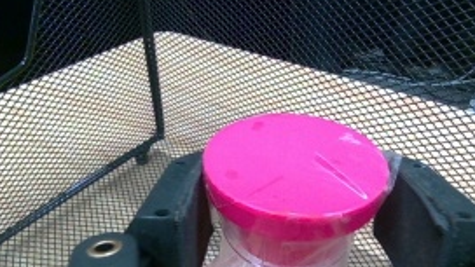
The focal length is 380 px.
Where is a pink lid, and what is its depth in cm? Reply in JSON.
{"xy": [296, 170], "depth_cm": 7.2}
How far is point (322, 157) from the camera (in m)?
0.076
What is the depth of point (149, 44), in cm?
25.2
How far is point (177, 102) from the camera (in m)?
0.346
